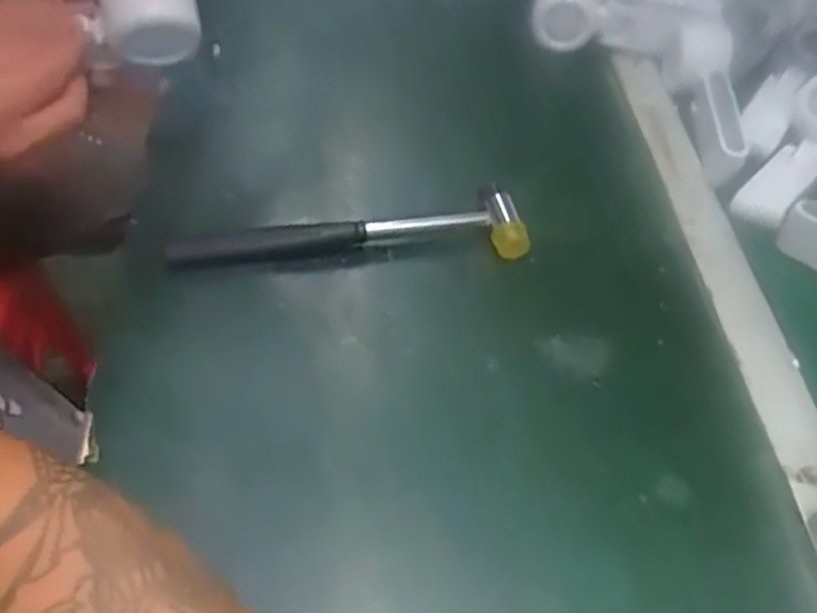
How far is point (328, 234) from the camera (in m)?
0.51
